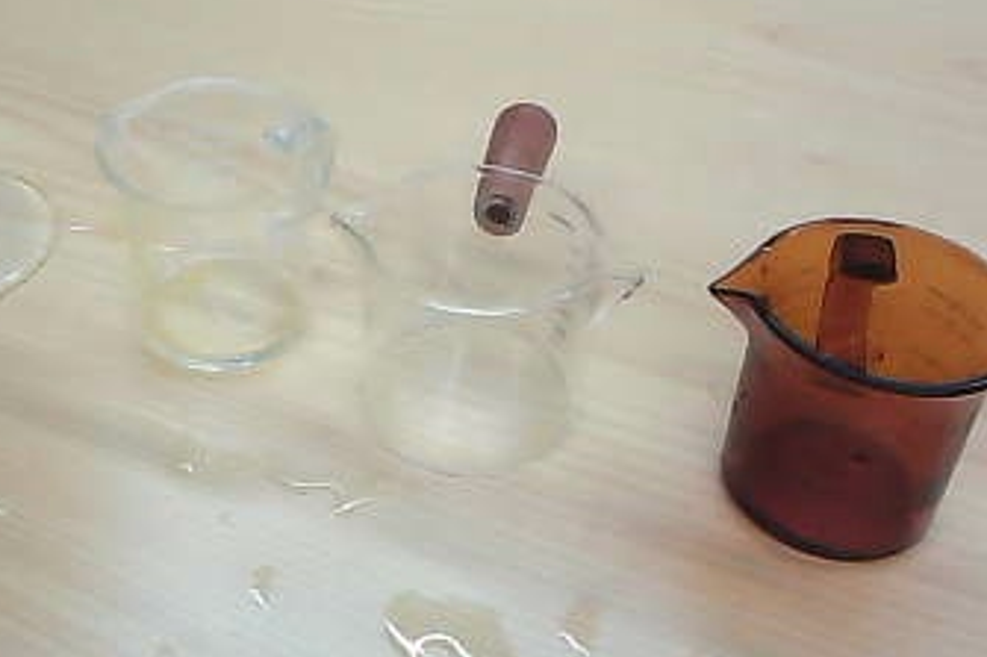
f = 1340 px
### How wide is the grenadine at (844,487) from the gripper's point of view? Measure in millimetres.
64

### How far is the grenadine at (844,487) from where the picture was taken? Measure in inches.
11.8

